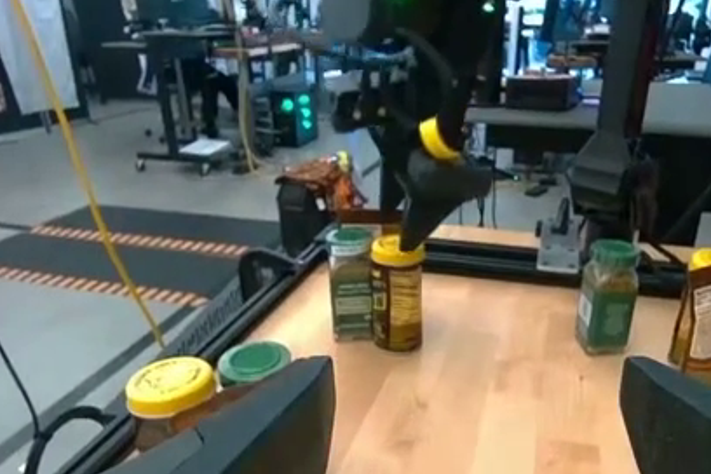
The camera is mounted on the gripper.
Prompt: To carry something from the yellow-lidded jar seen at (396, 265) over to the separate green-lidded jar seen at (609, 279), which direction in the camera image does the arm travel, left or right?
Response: right

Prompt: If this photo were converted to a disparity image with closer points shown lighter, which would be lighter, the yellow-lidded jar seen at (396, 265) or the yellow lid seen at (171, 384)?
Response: the yellow lid

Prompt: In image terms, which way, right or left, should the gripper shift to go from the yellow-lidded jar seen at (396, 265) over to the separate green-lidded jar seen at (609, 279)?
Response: right

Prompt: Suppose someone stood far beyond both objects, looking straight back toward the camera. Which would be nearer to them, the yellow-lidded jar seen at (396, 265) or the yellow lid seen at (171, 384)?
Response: the yellow-lidded jar

